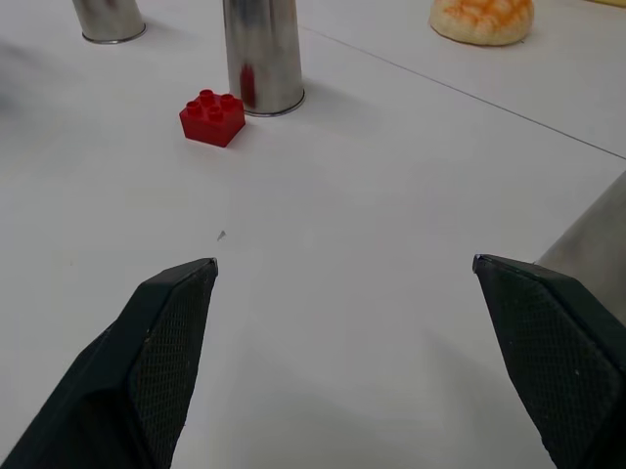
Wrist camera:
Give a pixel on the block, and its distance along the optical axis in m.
(212, 116), 0.244 m
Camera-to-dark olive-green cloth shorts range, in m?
no dark olive-green cloth shorts in this image
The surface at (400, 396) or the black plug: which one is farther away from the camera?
not in this picture
